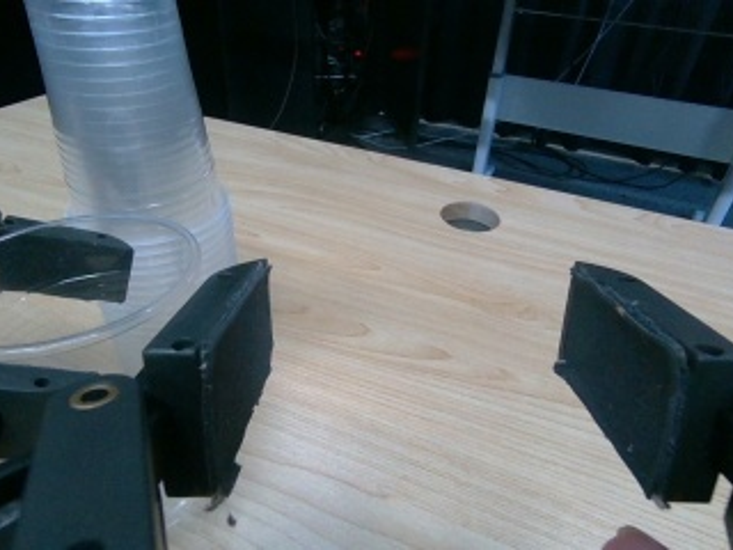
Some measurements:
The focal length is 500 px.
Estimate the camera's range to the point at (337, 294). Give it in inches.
13 inches
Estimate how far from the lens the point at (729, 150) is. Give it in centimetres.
145 centimetres
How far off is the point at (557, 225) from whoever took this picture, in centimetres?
41 centimetres
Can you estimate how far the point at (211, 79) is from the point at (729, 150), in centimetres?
155 centimetres
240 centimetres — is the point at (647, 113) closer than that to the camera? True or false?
true
